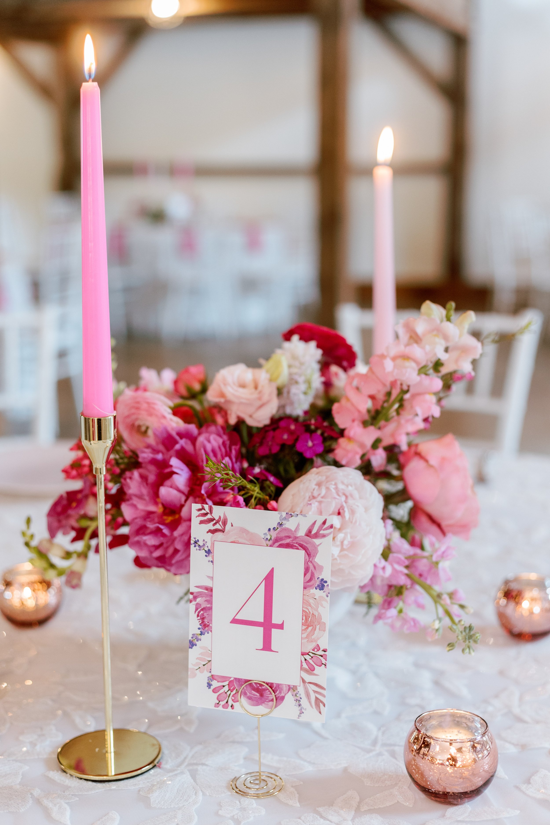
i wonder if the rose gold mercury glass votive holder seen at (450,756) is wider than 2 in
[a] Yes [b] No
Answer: a
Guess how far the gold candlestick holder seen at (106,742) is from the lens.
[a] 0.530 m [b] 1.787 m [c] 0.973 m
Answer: c
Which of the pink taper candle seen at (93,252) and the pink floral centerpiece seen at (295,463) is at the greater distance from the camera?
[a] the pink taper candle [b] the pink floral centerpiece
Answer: b
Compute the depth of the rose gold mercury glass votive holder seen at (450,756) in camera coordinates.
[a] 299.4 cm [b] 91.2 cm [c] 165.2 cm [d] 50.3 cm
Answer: b
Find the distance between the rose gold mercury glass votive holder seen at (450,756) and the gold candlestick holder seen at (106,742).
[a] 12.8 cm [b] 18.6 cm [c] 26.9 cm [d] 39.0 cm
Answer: c
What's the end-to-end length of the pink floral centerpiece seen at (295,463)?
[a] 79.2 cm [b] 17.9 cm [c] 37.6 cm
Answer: c
